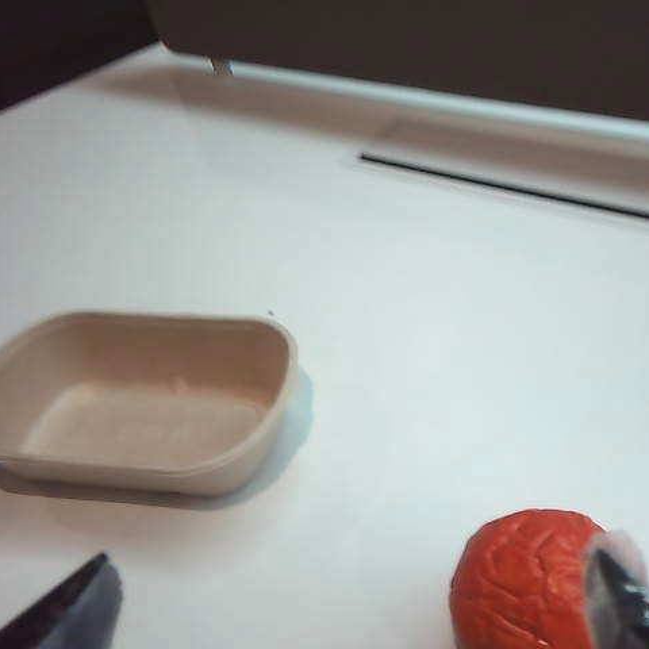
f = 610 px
Which side would I find the orange at (529, 582) on relative to my fingers, left or right?

Easy: right.

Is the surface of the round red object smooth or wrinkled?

Wrinkled

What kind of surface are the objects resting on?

They are resting on a plain white surface, like a tabletop.

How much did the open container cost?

The photo can't show what the container cost, so I can't tell.

